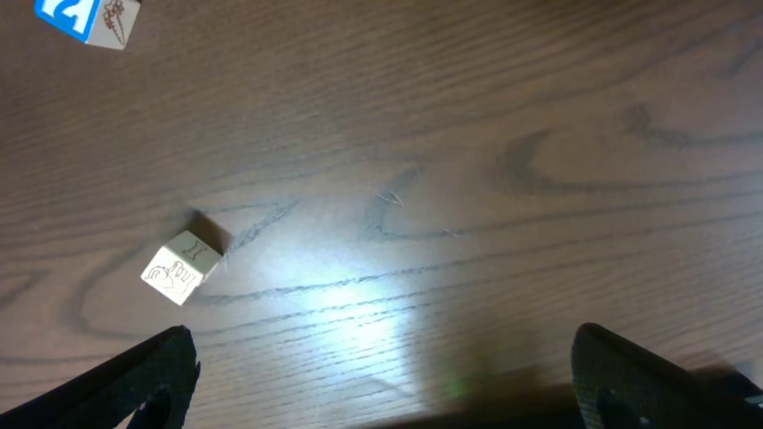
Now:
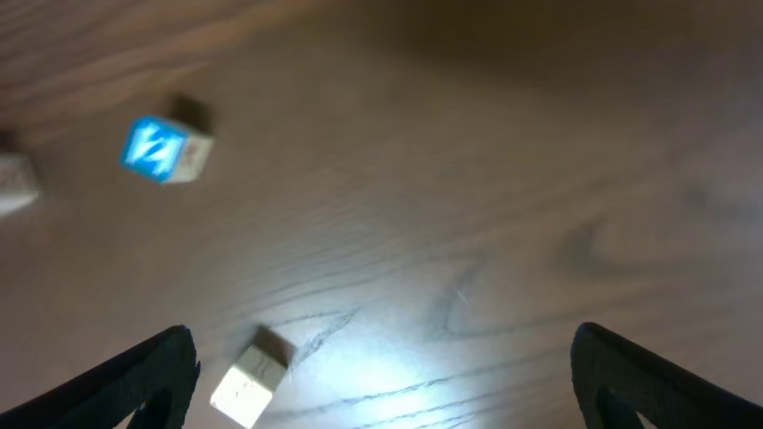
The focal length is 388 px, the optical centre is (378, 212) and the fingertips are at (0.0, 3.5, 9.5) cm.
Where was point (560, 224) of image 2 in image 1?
[503, 135]
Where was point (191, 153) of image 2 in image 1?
[116, 13]
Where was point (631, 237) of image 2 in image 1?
[569, 154]
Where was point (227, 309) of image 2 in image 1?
[161, 192]
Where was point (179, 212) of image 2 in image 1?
[109, 82]
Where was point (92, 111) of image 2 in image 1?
out of view
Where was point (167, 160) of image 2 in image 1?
[86, 17]
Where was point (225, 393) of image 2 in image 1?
[156, 271]
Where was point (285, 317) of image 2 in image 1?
[221, 205]
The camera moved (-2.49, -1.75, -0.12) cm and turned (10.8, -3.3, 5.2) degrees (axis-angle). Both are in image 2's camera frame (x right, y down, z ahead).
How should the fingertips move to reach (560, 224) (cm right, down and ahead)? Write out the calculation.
Match in image 1: (503, 135)
Lens distortion: small
With the camera's turn undone = (503, 135) rotated by (-10.8, 3.3, -5.2) degrees = (521, 196)
Disparity in x = 521 - 560 = -39 px
Pixels from centre = 521 - 378 = 143 px
Depth = (focal length · move right - pixels from centre · move ahead) / disparity = (388 · (-2.49) - 143 · (-0.12)) / (-39) = (-966.12 - (-17.16)) / (-39) = -948.96 / (-39) = 24.3 cm
Right of the camera = (x - centre x) · depth / focal length = (560 - 378) · 24.3 / 388 = 11.4 cm
Down from the camera = (y - centre y) · depth / focal length = (224 - 212) · 24.3 / 388 = 0.8 cm
Offset = (right, down, depth) - fingertips = (11.4, 0.8, 24.3) - (0.0, 3.5, 9.5) = (11.4, -2.7, 14.8) cm
If I closed now, would that point be between the fingertips? no
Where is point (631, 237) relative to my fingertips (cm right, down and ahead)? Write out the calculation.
Match in image 1: (569, 154)
Lens distortion: small
With the camera's turn undone = (569, 154) rotated by (-10.8, 3.3, -5.2) degrees = (592, 209)
Disparity in x = 592 - 631 = -39 px
Pixels from centre = 592 - 378 = 214 px
Depth = (focal length · move right - pixels from centre · move ahead) / disparity = (388 · (-2.49) - 214 · (-0.12)) / (-39) = (-966.12 - (-25.68)) / (-39) = -940.44 / (-39) = 24.1 cm
Right of the camera ≈ 15.9 cm
Down from the camera ≈ 1.6 cm
Offset = (right, down, depth) - fingertips = (15.9, 1.6, 24.1) - (0.0, 3.5, 9.5) = (15.9, -1.9, 14.6) cm
If I closed now, would that point be between the fingertips? no
